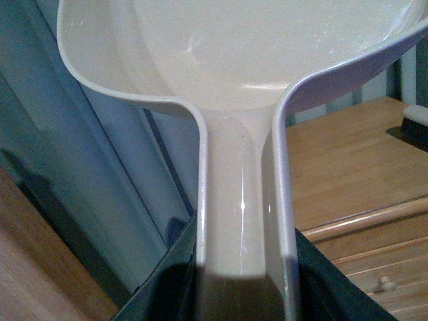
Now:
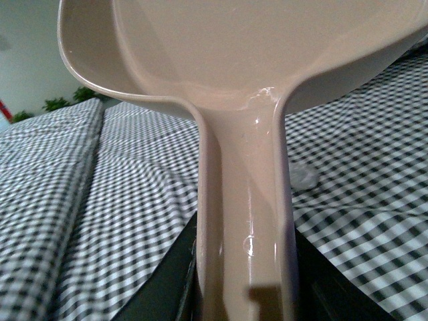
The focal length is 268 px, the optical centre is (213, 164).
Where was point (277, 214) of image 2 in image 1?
moved
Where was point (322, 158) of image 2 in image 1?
hidden
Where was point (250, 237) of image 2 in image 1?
moved
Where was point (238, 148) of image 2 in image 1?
moved
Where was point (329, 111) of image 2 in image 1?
hidden
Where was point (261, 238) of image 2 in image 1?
moved
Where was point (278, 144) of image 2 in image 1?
moved
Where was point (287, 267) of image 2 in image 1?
on the gripper
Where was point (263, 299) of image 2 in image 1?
on the gripper
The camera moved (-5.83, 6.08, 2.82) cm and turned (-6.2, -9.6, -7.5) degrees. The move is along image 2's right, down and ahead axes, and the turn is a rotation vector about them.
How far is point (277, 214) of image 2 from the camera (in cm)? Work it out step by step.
In image 1: it moved, so can't triangulate
Estimated depth ≈ 7.8 cm
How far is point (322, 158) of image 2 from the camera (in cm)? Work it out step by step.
In image 1: hidden, so can't triangulate
Estimated depth ≈ 49.3 cm
